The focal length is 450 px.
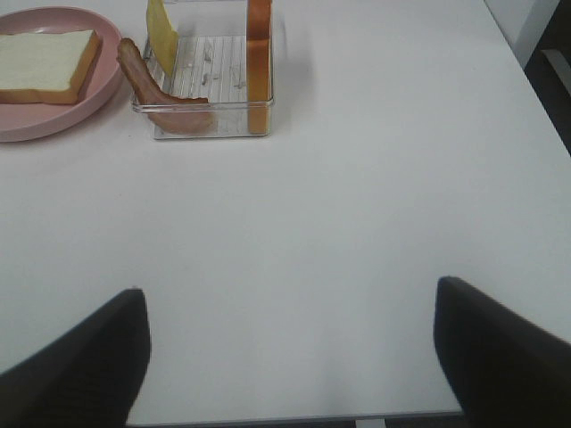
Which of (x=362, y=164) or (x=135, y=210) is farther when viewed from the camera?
(x=362, y=164)

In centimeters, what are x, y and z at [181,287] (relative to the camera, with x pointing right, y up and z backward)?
(-8.4, -7.2, -36.2)

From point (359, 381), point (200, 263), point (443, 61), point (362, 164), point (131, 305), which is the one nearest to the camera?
point (131, 305)

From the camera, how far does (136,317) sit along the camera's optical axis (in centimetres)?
10.9

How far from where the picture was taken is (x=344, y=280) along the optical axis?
36.4 cm

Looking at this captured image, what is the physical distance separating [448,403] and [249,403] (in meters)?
0.138

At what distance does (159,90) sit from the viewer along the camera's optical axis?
0.438m

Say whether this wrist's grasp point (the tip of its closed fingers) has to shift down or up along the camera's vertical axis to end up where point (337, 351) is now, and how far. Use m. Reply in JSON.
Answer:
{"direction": "down", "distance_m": 0.082}

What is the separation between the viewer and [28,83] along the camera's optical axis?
46.4 cm

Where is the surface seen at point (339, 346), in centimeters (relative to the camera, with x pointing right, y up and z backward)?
(4.0, -11.0, -33.4)

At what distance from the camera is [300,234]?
15.36 inches

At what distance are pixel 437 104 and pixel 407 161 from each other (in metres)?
0.091

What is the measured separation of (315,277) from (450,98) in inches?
10.36

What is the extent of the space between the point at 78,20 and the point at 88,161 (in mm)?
213

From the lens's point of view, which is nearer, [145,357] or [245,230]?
[145,357]

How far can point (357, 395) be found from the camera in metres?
0.314

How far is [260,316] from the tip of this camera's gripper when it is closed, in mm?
236

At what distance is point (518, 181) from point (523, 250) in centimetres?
7.5

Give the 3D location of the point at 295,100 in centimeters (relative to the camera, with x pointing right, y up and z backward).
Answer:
(1.1, 10.7, -48.9)

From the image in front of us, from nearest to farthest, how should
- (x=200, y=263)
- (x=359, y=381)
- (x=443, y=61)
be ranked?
(x=359, y=381) < (x=200, y=263) < (x=443, y=61)

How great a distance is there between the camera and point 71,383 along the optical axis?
80mm

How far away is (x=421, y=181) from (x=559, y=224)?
4.79 inches

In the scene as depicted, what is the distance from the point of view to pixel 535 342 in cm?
8.4

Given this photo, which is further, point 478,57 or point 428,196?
point 478,57

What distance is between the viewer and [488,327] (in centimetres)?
9.3

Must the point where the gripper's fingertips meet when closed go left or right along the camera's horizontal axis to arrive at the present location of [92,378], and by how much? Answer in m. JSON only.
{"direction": "left", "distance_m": 0.038}

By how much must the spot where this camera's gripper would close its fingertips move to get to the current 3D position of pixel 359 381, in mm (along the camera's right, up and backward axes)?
(53, -99, -199)
